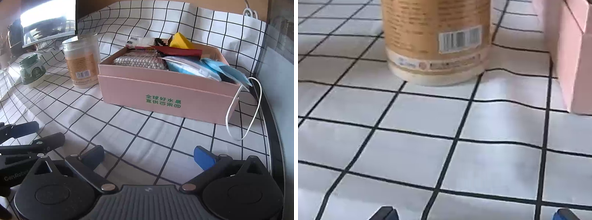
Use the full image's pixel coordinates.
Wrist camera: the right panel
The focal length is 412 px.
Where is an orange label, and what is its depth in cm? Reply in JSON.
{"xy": [434, 1], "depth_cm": 23.7}
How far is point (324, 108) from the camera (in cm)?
23.6
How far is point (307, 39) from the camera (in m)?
0.316
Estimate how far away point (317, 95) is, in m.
0.250
